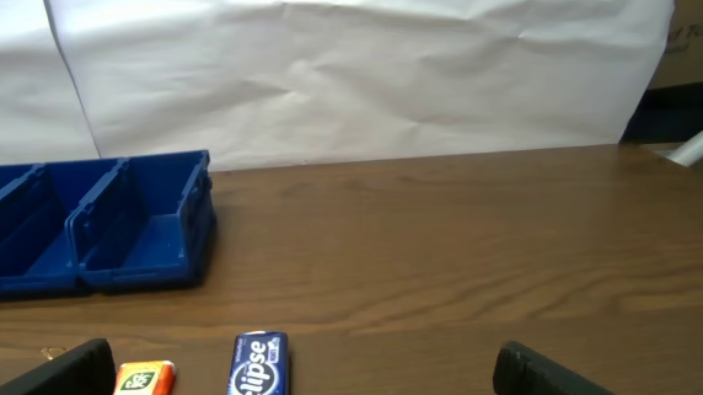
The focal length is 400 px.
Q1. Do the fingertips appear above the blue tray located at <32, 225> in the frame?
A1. No.

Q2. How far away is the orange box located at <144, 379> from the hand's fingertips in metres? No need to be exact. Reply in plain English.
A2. It measures 0.22m.

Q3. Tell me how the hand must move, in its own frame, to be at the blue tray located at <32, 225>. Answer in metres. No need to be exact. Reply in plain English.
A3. The gripper should go 0.30m to the left, 0.14m down and 0.29m forward.

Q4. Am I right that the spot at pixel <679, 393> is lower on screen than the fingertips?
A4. Yes.

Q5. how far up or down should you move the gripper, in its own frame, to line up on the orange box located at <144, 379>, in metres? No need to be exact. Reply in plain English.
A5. Go 0.15m down.

